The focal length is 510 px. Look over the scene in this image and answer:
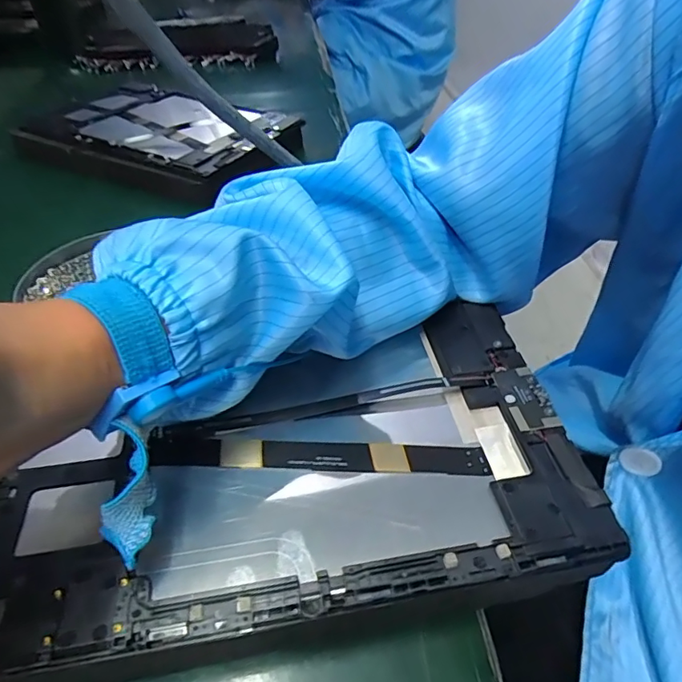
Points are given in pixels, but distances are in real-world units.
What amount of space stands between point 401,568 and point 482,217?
0.552ft

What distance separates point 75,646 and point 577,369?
358 millimetres

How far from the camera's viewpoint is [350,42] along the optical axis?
1067mm

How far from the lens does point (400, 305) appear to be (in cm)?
25.6

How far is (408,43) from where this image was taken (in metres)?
1.04

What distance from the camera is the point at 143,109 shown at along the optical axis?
0.53 m

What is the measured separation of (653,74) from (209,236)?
0.660 feet

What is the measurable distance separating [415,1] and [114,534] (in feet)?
3.69

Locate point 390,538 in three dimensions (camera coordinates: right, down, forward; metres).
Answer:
(0.019, 0.074, 0.194)

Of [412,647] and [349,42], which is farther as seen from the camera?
[349,42]

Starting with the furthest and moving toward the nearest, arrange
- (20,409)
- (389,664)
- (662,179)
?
1. (662,179)
2. (389,664)
3. (20,409)

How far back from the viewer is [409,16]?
39.66 inches

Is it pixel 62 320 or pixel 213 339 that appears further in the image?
pixel 213 339

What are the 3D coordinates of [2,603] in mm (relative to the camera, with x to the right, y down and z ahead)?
(-116, 90, 180)

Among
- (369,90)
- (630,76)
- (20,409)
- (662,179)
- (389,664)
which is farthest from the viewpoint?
(369,90)

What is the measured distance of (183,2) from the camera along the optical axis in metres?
1.17

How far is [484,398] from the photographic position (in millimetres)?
240

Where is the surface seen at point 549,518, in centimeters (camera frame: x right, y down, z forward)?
(8.1, 6.9, 19.6)

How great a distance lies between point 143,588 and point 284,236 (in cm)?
14.2

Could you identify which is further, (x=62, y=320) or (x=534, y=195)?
(x=534, y=195)

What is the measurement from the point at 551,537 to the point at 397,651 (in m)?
0.07

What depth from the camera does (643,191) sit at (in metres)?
0.25

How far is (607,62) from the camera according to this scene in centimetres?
22.1
